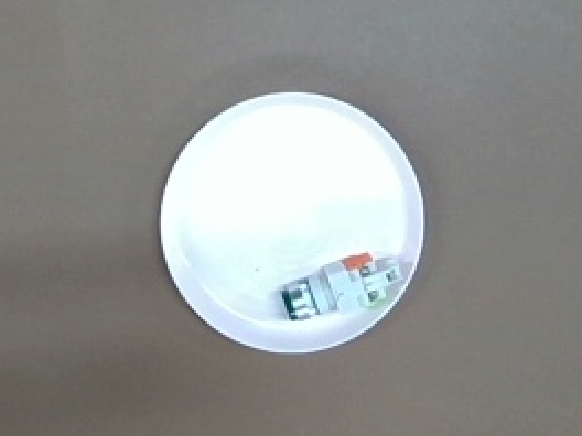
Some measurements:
> Tell me how far into the scene the spot at pixel (338, 36) sits, measured from the camera. Measure in millimeters. Answer in JSON.
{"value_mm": 612}
> From where this photo was taken, how far away is the spot at pixel (461, 318)? Measure in millimeters. Answer in JSON.
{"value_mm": 640}
> Range to the spot at pixel (287, 342)? Measure in millimeters. Answer in JSON.
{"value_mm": 620}
> How far is the spot at pixel (287, 342) to the spot at pixel (210, 238)? Measure in millimeters. Answer in JSON.
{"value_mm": 93}
> So how far away from us is the spot at pixel (206, 219) in this picture? Measure in millimeters. Answer in JSON.
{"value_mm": 616}
> How far does the camera sit from the spot at pixel (521, 366)? Measure in millimeters. Answer in JSON.
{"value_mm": 647}
